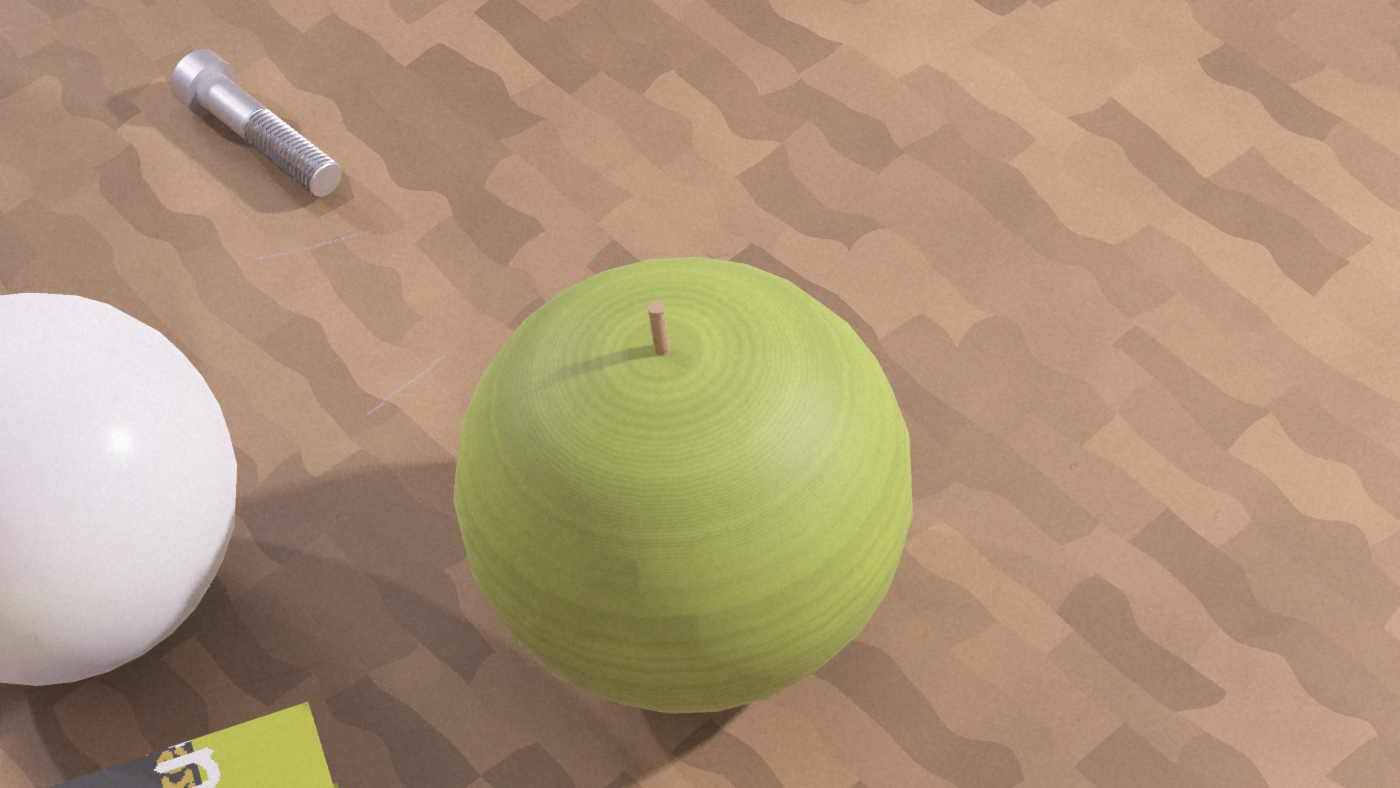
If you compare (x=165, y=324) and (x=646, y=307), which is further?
(x=165, y=324)

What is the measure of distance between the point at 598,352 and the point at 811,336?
0.112ft

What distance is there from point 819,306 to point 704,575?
0.175 feet

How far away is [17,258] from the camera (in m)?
0.576

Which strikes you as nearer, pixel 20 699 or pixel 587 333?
pixel 587 333

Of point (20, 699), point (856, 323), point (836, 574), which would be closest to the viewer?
point (836, 574)

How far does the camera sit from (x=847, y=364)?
18.22 inches

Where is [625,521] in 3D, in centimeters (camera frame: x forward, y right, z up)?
(44.5, -1.1, -2.0)

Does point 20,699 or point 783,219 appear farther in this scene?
point 783,219

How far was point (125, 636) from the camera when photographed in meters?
0.480

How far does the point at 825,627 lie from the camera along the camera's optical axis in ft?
1.509

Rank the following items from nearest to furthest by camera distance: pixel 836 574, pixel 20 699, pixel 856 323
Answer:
pixel 836 574 < pixel 20 699 < pixel 856 323

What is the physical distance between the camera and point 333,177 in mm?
574

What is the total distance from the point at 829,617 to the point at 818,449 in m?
0.028

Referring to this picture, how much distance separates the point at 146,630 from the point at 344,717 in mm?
39

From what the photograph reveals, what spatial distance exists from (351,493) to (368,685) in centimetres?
4.3

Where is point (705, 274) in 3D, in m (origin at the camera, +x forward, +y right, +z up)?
(0.469, 0.001, 0.019)

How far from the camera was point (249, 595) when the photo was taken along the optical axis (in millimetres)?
518

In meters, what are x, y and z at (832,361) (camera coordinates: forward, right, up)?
(0.460, 0.021, 0.005)

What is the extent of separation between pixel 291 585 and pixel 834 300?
0.378 feet

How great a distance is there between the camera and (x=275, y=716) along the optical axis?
47.0 centimetres

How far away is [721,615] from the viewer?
44.9 cm

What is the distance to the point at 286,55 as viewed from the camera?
60.5 centimetres
